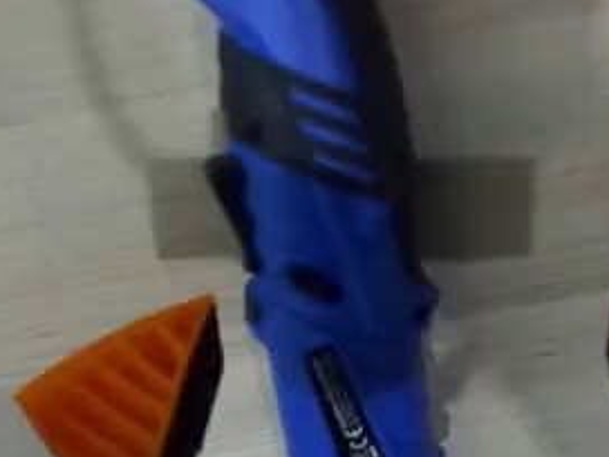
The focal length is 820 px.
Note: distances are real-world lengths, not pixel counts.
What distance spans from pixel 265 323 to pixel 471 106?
0.088 metres

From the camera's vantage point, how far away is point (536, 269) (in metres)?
0.261

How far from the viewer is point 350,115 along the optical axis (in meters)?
0.208

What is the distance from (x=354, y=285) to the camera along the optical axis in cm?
22.3

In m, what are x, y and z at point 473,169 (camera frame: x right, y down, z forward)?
(0.052, -0.018, 0.249)

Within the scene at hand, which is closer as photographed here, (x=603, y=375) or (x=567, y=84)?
(x=567, y=84)

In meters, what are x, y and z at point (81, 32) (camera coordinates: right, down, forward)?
(-0.061, -0.054, 0.239)

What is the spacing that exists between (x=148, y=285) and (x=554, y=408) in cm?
14.7

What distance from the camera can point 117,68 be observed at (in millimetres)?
243

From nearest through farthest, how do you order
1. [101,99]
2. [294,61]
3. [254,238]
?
[294,61] → [254,238] → [101,99]

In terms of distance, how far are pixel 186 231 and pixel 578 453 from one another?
163 millimetres

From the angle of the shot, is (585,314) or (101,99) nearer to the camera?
(101,99)

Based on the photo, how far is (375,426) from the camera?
0.239 meters

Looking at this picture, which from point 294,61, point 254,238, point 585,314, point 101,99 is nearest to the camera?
point 294,61

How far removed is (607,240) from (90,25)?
0.551 feet

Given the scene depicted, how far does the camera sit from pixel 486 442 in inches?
11.44

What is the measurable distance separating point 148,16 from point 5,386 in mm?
137

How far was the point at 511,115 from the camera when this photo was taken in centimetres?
24.2

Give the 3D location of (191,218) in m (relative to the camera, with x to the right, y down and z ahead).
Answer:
(-0.034, -0.003, 0.260)

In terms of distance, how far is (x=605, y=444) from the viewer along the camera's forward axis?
0.948 ft

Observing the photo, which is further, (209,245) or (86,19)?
(209,245)

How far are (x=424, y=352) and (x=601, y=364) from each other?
2.95 inches

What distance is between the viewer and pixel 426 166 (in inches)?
9.82
